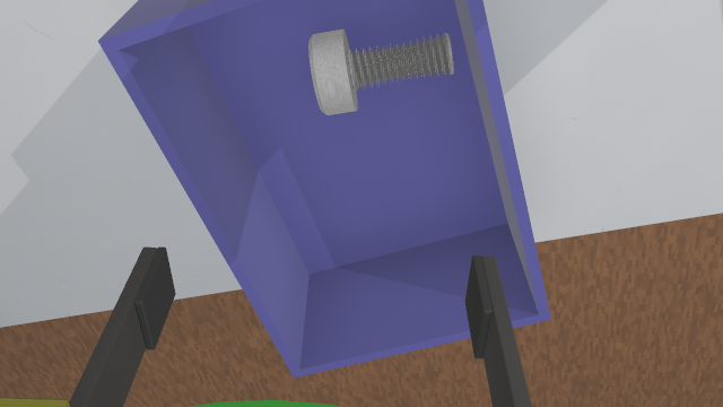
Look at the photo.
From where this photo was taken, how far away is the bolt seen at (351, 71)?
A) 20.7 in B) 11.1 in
B) 11.1 in
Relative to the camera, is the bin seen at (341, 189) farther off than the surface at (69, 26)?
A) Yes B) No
A) Yes
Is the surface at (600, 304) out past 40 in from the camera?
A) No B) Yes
B) Yes
